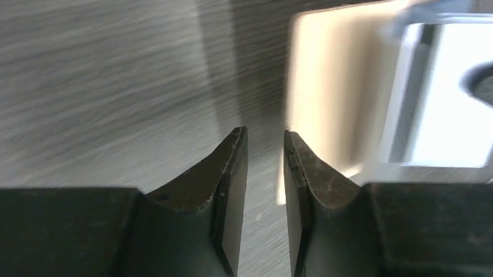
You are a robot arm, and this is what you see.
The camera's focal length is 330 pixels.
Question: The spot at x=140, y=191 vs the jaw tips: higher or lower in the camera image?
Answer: lower

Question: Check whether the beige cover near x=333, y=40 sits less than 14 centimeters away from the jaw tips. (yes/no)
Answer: yes

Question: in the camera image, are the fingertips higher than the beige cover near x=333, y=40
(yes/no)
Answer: no

